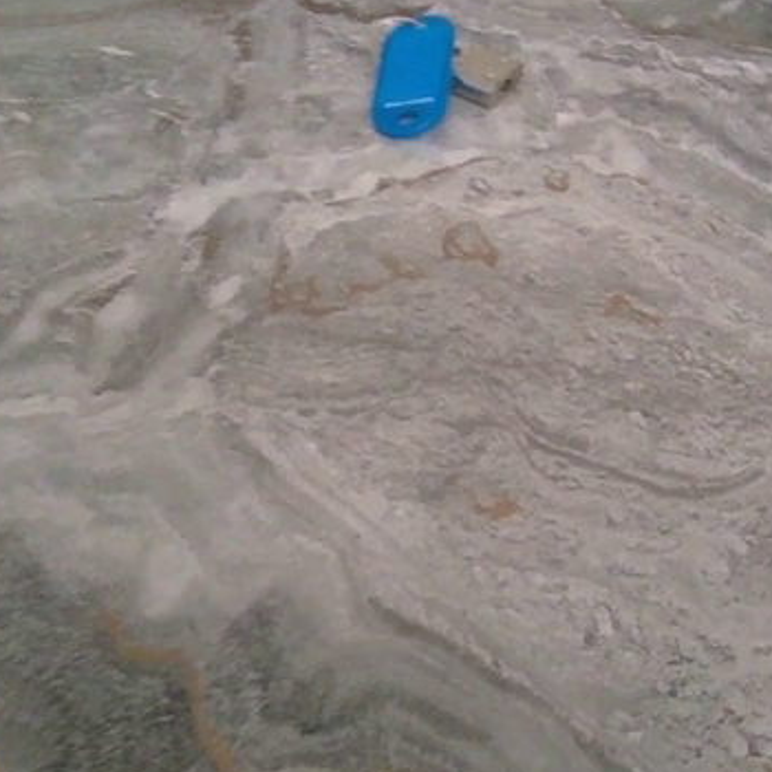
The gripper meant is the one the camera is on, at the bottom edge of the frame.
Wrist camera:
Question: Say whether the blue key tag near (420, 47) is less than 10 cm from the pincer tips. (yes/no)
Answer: No

